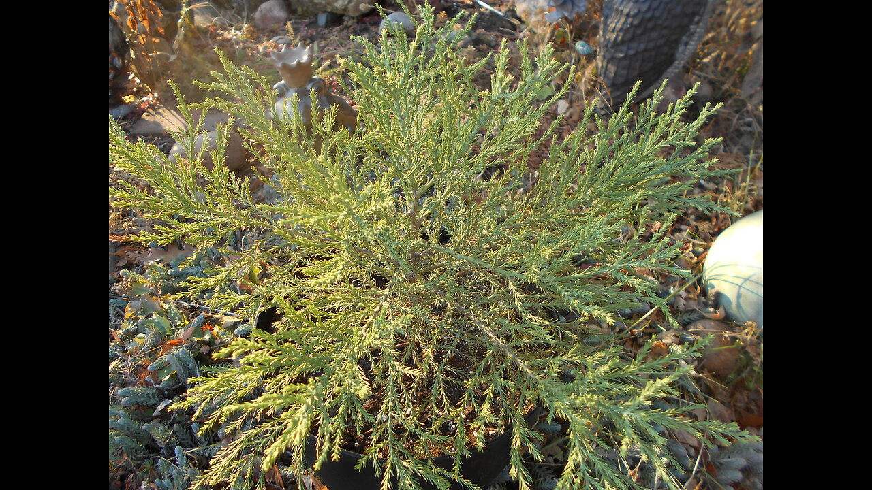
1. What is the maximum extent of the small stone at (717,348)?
96 millimetres
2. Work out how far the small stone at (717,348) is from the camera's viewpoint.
879 millimetres
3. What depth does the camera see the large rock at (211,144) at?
1091 millimetres
